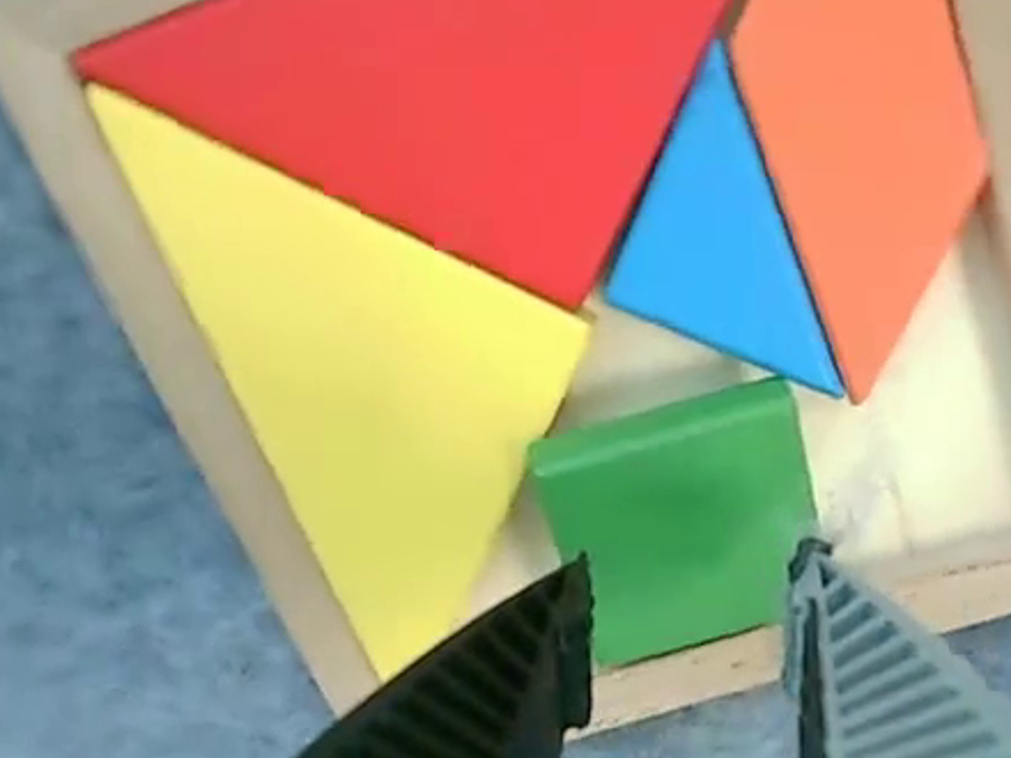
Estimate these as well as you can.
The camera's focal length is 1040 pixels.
Question: If only the right half of the picture were blacked out, would the green square at (683, 497) be mostly blacked out too?
A) yes B) no
Answer: A)

Question: On a centred gripper, which side is a bumper pad against the green square at (683, 497) least needed, left or right?
A) right B) left
Answer: B)

Question: Picture this frame reflected across its vertical center line. On which side of the red triangle at (474, 72), left or right, does the light blue triangle at (708, 267) land?
A) left B) right
Answer: A)

Question: In a swap of the light blue triangle at (708, 267) and the red triangle at (474, 72), is the red triangle at (474, 72)'s trip across the image toward the left or right?
A) right B) left
Answer: A)

Question: If this picture were rotated 90 degrees clockwise, which of the red triangle at (474, 72) or the green square at (683, 497) would be further left?
A) the red triangle B) the green square
Answer: B)

